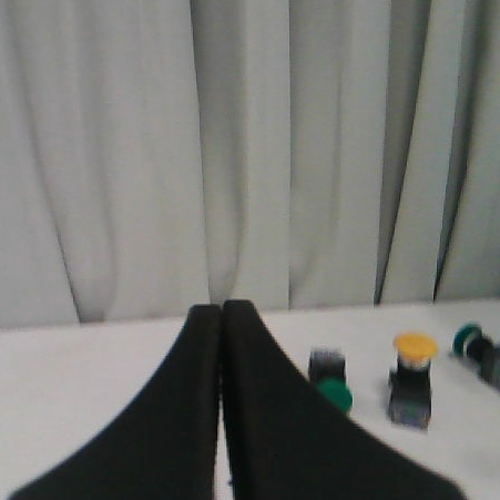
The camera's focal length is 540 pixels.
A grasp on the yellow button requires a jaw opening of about 0.036m.
